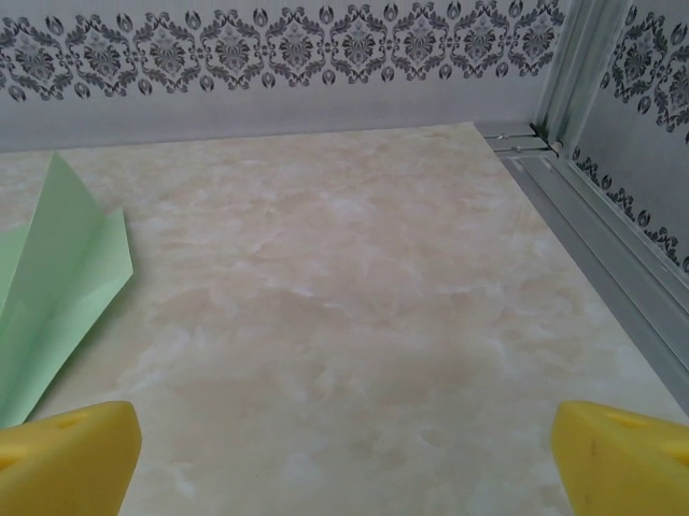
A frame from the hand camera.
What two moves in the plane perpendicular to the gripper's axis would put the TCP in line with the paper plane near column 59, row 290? Move the gripper 168 mm left and 50 mm down.
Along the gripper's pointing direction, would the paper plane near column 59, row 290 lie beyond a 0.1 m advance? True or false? True
